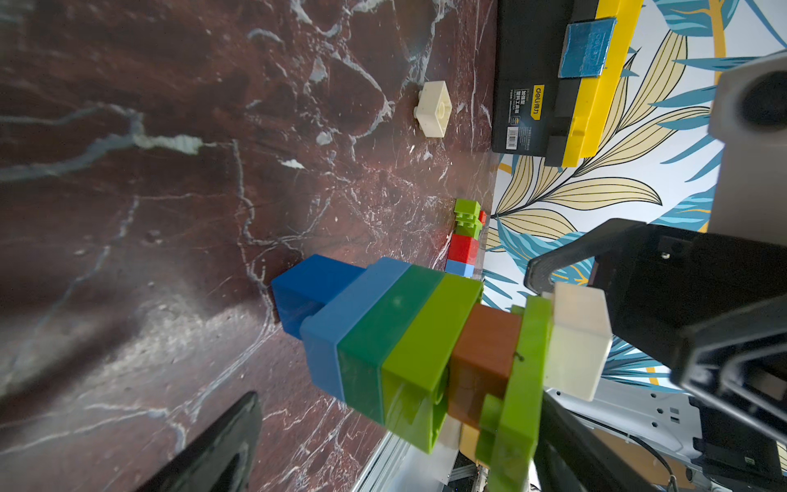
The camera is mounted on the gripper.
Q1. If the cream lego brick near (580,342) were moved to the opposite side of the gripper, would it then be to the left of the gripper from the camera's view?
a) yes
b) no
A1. a) yes

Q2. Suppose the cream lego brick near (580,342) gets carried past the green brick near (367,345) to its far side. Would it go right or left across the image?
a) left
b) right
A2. a) left

